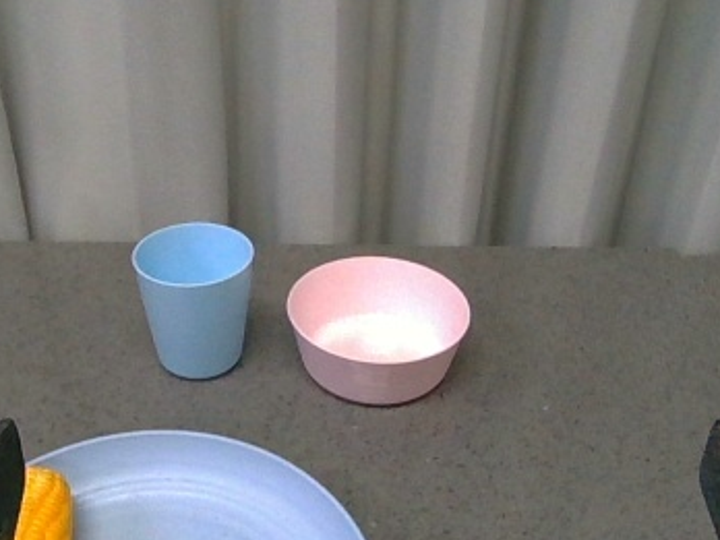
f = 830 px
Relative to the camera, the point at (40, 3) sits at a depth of fifty-nine centimetres.
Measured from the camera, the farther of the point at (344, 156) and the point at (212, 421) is the point at (344, 156).
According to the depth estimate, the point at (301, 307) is fifty-seven centimetres from the camera.
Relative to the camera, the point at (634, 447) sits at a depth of fifty-one centimetres.
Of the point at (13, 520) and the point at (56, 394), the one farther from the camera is the point at (56, 394).
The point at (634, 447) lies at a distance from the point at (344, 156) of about thirty-two centimetres.
